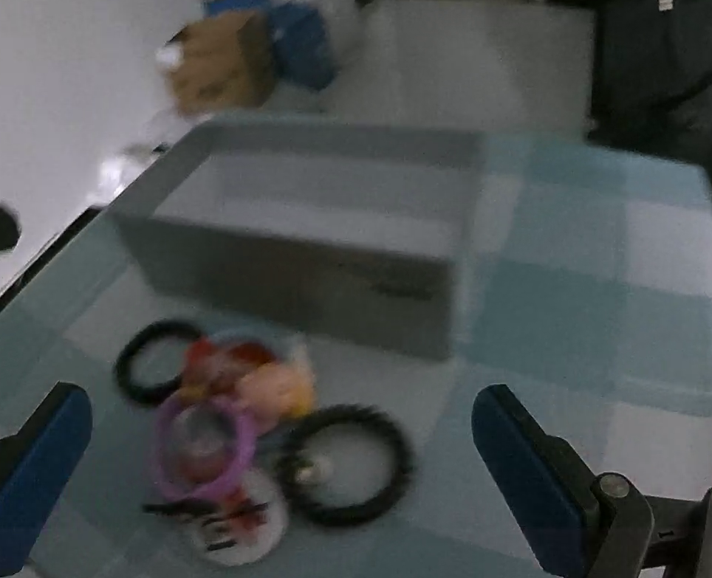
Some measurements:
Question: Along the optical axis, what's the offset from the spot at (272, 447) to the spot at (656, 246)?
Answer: 4.2cm

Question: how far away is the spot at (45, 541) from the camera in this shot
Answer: 14.9cm

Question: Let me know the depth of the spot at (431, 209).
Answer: 25.6cm

